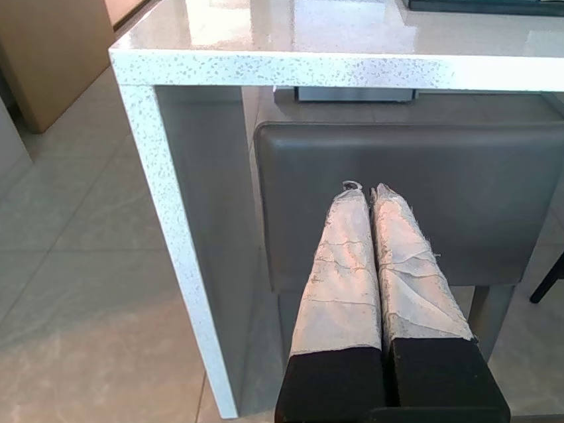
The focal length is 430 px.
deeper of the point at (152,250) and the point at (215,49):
The point at (152,250).
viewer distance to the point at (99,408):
42 inches.
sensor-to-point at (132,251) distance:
59 inches.
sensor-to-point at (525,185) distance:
20 inches.
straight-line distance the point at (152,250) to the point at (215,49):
43 inches.
